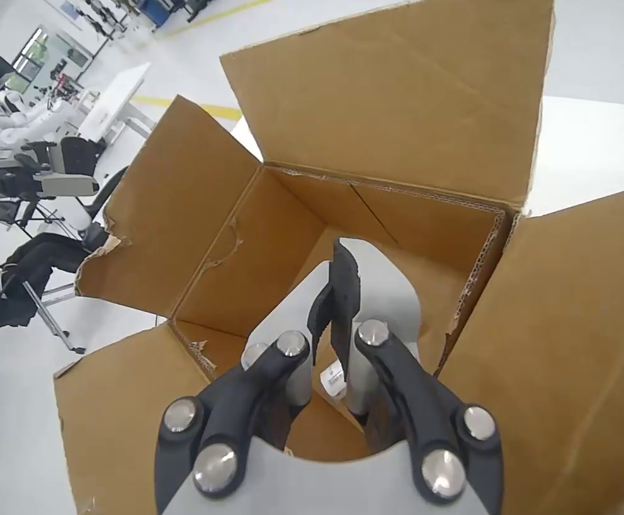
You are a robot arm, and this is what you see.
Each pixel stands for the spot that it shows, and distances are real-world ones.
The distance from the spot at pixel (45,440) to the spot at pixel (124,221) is 107.9in.
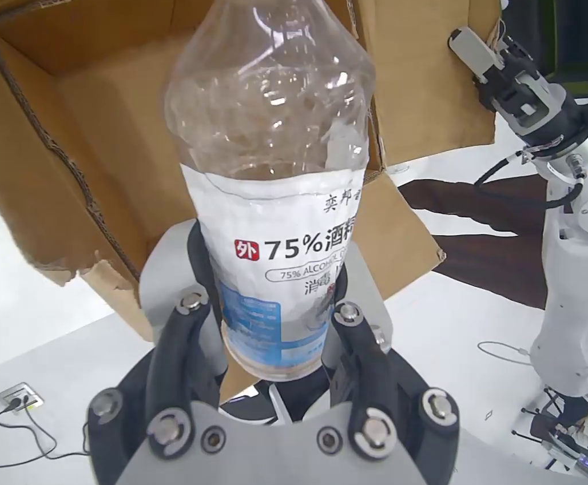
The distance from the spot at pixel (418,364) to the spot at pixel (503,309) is 38.2in.
